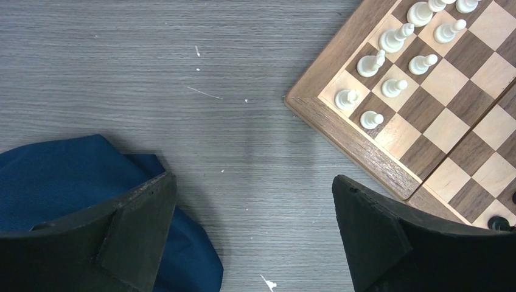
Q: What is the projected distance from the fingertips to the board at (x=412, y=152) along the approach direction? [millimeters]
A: Around 63 mm to go.
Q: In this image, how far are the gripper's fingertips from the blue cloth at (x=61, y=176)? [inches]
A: About 6.5 in straight-line.
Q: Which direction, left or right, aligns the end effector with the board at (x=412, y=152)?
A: Right for the board at (x=412, y=152).
